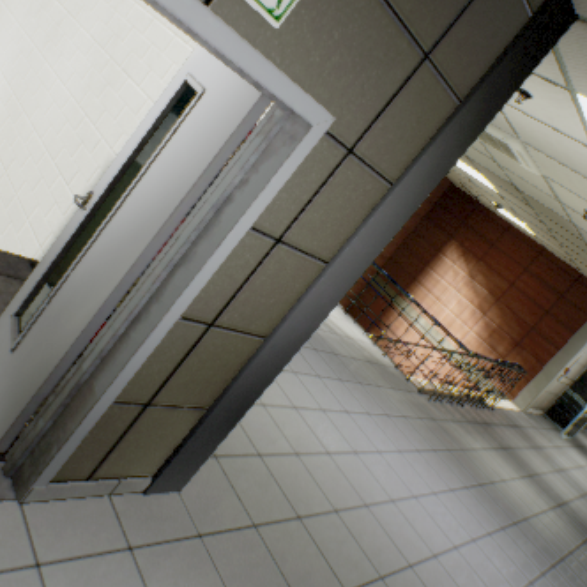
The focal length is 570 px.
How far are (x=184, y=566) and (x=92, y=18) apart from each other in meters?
4.46

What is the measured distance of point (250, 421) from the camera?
4.67m

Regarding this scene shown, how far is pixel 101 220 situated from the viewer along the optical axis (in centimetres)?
295

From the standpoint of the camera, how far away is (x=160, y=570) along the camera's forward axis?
9.65 feet

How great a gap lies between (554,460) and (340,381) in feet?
22.3

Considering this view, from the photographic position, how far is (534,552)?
6842 millimetres

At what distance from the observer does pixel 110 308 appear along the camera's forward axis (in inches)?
99.4

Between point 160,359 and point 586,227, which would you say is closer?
point 160,359

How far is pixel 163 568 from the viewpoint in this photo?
297cm

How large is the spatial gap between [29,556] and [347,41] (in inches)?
95.6

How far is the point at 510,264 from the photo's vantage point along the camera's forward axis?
14.5m

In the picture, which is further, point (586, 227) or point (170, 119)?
point (586, 227)

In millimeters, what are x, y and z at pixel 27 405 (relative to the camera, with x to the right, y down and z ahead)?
(-1229, 493, 2651)

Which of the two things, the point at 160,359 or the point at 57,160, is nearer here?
the point at 160,359

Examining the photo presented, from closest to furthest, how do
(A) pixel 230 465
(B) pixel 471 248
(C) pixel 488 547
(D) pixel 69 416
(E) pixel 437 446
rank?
(D) pixel 69 416, (A) pixel 230 465, (C) pixel 488 547, (E) pixel 437 446, (B) pixel 471 248

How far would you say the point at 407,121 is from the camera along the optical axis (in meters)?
2.47

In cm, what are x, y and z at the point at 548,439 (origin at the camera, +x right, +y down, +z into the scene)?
(542, 296, 1327)

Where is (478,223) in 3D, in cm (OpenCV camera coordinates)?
(482, -196, 1513)

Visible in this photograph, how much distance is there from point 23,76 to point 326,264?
4.33 m

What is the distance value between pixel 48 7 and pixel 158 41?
85.4 inches

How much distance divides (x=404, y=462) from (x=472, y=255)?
988 cm

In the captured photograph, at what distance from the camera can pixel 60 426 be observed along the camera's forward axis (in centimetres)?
258

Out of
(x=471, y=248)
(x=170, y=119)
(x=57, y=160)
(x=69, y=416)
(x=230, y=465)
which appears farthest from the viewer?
(x=471, y=248)
